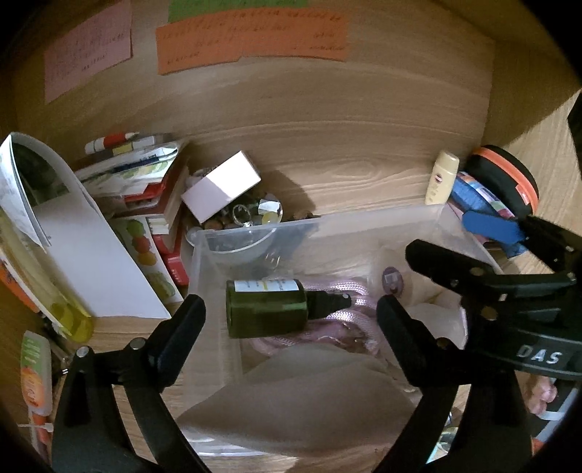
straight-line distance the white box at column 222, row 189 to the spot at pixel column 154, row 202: 6.4 cm.
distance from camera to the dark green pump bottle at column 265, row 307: 13.4 cm.
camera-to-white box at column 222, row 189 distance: 19.2 cm.
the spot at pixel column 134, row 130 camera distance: 18.8 cm.
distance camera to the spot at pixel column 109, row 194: 11.8 cm.
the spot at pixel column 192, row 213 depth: 20.6 cm.
